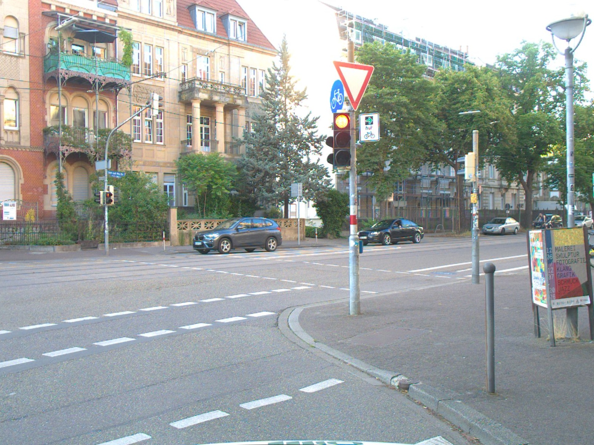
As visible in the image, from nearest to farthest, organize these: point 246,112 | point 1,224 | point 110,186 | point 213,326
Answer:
point 213,326 < point 1,224 < point 110,186 < point 246,112

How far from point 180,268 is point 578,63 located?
45.1 feet

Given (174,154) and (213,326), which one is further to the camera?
(174,154)

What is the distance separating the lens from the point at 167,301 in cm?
1138

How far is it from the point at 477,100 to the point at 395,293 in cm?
3533

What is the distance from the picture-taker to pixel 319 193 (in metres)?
39.1

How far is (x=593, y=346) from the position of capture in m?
6.64

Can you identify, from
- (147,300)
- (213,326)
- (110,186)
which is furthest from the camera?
(110,186)

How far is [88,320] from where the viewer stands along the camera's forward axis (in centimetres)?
922

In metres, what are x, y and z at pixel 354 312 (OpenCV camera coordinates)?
(0.92, 1.38, 9.59)

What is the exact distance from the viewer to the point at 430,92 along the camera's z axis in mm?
39718

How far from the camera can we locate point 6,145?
32.1m

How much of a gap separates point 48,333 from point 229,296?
4.28 metres

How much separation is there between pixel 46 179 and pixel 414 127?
76.4 ft

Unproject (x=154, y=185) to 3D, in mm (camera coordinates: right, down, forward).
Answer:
(-7931, -1983, 33222)

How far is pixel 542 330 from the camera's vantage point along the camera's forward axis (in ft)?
24.1

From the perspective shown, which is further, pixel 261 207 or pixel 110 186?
pixel 261 207

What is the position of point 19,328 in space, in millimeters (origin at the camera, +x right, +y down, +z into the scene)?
(-4086, 1486, 8733)

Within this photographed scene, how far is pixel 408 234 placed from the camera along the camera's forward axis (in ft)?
114

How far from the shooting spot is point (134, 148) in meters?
37.9

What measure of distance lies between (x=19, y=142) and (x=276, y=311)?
27.7 m

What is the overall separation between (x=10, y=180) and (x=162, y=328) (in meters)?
27.8

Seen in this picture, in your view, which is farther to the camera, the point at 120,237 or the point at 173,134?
the point at 173,134
